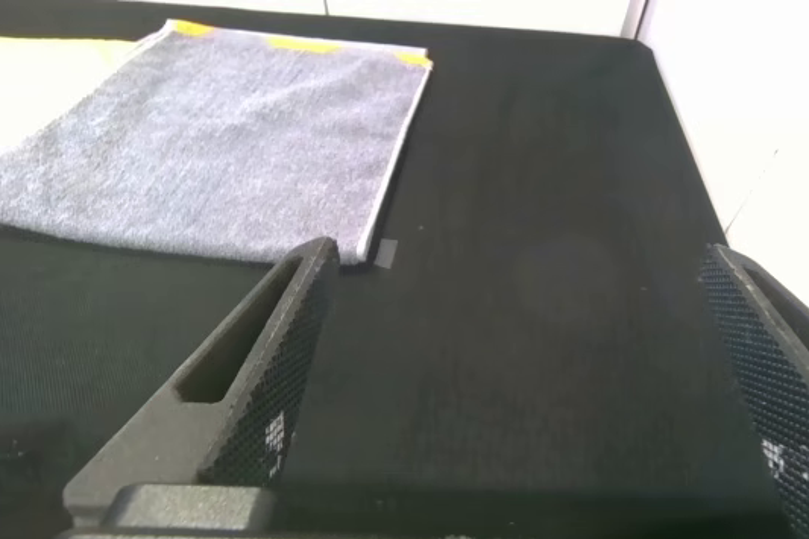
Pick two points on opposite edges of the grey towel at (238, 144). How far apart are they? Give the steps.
Real span ≈ 32.8 cm
Endpoints: (54, 122), (394, 163)
Apparent span = √((394 − 54)² + (163 − 122)²) = 342 px
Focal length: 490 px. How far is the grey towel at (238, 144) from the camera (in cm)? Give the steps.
Depth = focal length × real span ÷ apparent span = 490 × 32.8 ÷ 342 = 47.0 cm
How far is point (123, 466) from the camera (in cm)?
6.8
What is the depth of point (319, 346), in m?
0.337
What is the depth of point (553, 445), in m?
0.302
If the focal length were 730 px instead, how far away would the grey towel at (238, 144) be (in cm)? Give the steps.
Depth = focal length × real span ÷ apparent span = 730 × 32.8 ÷ 342 = 70.0 cm
